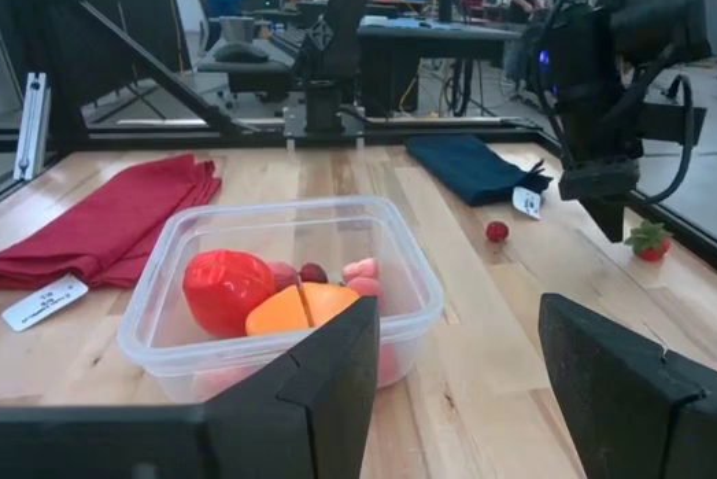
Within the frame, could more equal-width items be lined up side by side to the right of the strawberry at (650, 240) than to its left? no
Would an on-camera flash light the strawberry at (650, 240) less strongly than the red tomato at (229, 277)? yes
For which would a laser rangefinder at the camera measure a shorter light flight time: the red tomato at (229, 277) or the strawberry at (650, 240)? the red tomato
